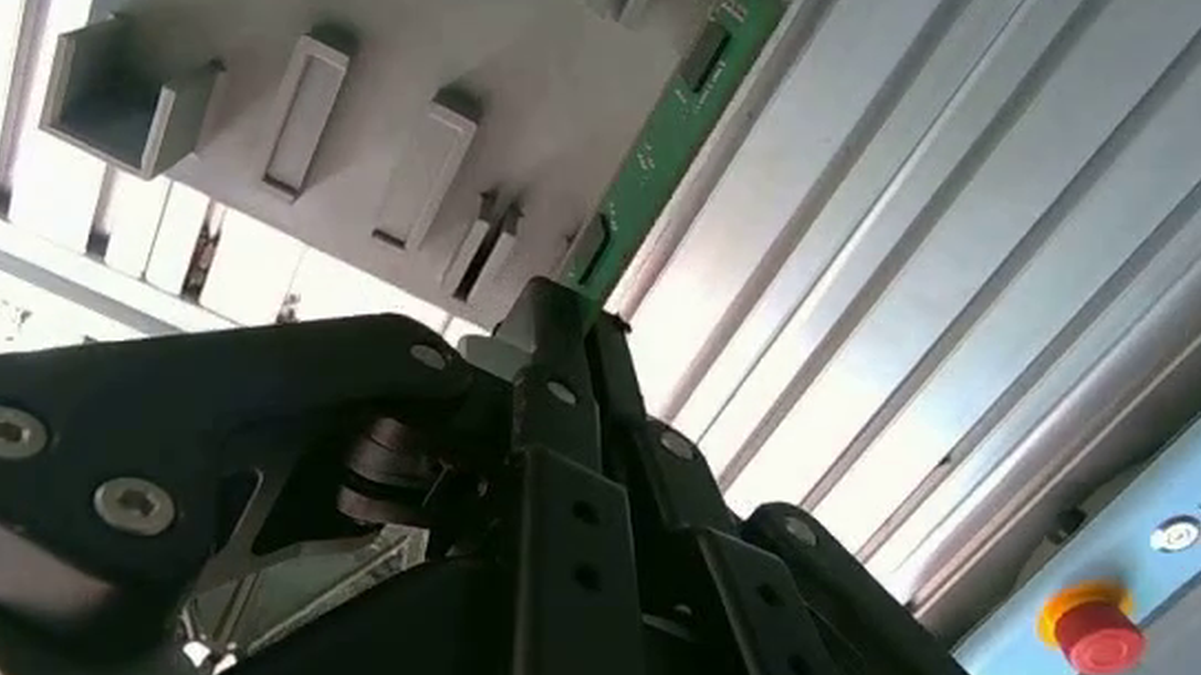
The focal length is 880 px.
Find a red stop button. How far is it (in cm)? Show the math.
Pixel: (1095, 636)
Endpoints: (1084, 604), (1118, 674)
Size in the image = sqrt((1118 - 1084)**2 + (674 - 604)**2) = 78 px
True size ~ 3.1 cm
Distance = focal length * true size / size in the image = 880 * 3.1 / 78 = 35.0 cm
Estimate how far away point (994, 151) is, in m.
0.31
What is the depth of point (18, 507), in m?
0.07
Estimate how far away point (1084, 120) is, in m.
0.30
